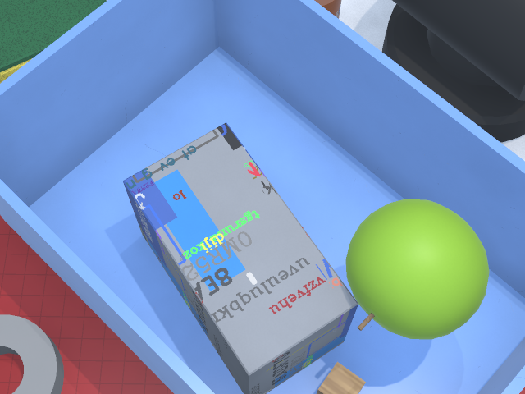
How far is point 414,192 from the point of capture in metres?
0.51

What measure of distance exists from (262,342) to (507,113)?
235 mm

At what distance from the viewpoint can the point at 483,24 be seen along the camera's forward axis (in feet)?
1.51

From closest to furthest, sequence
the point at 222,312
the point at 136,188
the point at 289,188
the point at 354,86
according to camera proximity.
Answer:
1. the point at 222,312
2. the point at 136,188
3. the point at 354,86
4. the point at 289,188

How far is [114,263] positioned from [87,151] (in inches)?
3.17

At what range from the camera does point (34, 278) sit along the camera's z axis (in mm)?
510

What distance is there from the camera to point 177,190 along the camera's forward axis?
1.448ft

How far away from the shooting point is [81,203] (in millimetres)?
529

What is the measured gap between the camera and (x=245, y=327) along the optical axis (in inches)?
16.13

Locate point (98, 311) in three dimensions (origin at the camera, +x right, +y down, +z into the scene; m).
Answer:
(-0.095, 0.067, 0.465)

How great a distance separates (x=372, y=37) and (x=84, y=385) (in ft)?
1.04

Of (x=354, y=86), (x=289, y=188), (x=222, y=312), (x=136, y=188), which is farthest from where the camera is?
(x=289, y=188)

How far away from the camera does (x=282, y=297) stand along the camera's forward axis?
1.366 feet

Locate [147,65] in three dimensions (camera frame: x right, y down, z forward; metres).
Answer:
(-0.075, -0.086, 0.521)

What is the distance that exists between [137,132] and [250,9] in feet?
0.39

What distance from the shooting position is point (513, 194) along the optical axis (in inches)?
16.92

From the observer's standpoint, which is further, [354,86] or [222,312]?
[354,86]

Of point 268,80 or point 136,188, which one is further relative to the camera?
point 268,80

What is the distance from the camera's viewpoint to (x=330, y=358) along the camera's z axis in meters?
0.49

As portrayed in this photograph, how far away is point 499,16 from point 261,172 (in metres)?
0.16

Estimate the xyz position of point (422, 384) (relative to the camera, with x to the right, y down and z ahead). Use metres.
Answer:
(0.097, 0.113, 0.480)

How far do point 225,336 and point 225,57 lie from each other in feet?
0.79

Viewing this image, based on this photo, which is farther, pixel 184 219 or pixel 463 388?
pixel 463 388
